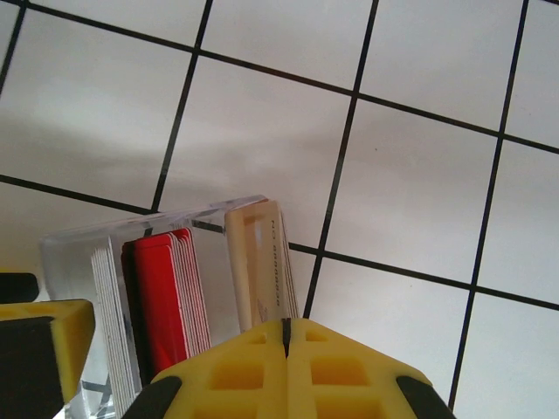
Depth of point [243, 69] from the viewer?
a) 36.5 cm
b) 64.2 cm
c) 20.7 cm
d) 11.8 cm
c)
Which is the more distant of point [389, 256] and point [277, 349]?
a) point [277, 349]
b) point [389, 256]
b)
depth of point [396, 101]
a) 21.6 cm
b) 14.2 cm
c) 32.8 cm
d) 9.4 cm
a)
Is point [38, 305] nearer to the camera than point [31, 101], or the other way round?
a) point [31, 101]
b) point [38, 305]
b)
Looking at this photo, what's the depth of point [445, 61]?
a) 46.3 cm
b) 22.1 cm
b)
